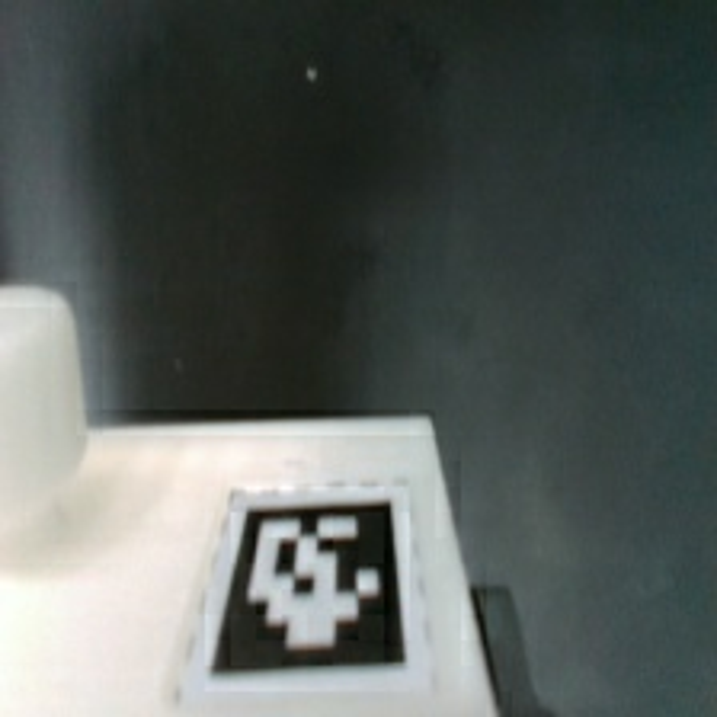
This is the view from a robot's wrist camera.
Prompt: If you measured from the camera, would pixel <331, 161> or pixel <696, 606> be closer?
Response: pixel <331, 161>

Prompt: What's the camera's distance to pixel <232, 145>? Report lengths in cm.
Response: 12.5

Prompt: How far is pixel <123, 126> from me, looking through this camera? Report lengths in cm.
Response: 12.4

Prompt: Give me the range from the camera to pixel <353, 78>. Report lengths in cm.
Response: 12.3

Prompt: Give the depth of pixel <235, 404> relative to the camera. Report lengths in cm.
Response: 13.7

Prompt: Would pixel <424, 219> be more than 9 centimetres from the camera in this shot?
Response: yep

